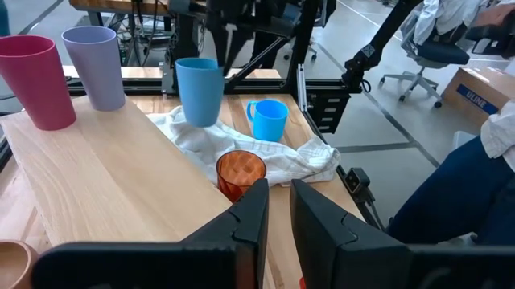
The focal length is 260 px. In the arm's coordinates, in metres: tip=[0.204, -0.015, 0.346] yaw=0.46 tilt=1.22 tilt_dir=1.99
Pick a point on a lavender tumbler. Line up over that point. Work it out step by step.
Lavender tumbler: at (105, 67)
Going straight down, the gripper lands: below the picture
Gap right in the picture ≈ -0.256 m
Gap up in the picture ≈ 0.340 m
Picture right, in the arm's axes = (cos(yaw), sin(yaw)) = (cos(0.46), sin(0.46)) = (0.896, 0.444)
Picture up, in the arm's axes = (-sin(yaw), cos(yaw)) = (-0.444, 0.896)
Move = gap right * picture right + gap up * picture up = -0.256 * (0.896, 0.444) + 0.340 * (-0.444, 0.896) = (-0.380, 0.191) m
New position = tip + move = (0.204, -0.015) + (-0.380, 0.191) = (-0.176, 0.176) m
Distance to move = sqrt((-0.380)^2 + 0.191^2) = 0.425 m
Lined up before the move (within 0.02 m)? 0.425 >= 0.02, so no
